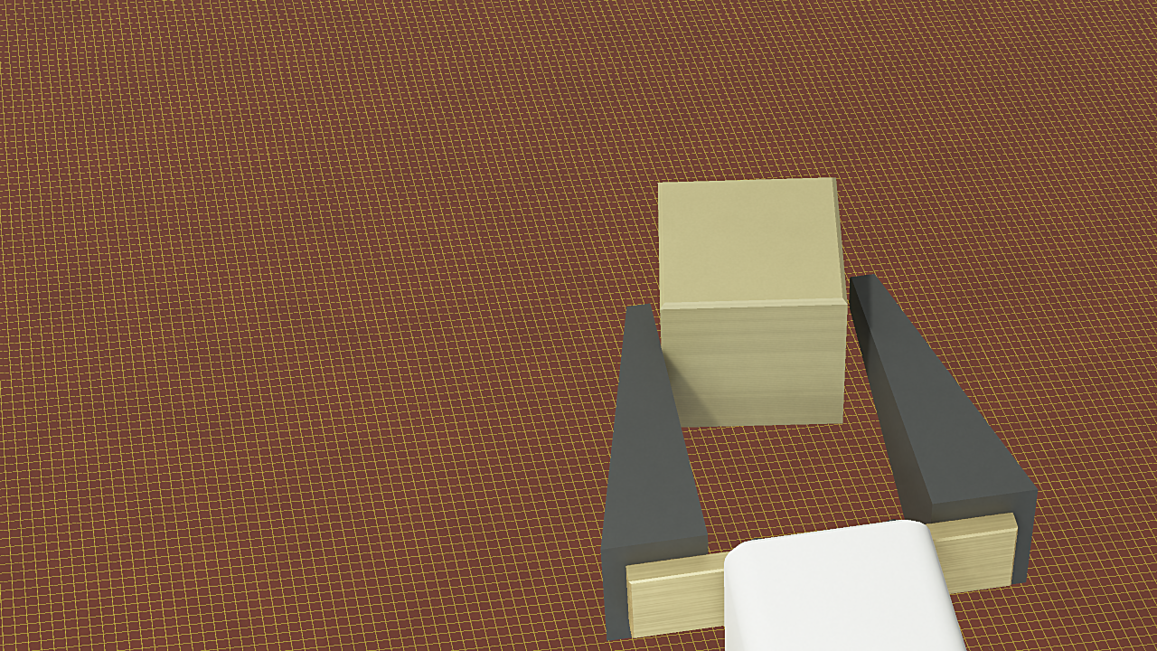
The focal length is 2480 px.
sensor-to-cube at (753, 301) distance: 2.2 feet.
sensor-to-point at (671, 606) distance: 2.0 feet.
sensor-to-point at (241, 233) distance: 7.2 feet.
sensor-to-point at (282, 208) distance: 7.3 feet.
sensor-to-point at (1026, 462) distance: 6.7 feet.
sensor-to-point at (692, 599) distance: 2.0 feet.
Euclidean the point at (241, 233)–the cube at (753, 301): 5.1 feet.
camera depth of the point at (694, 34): 8.1 feet.
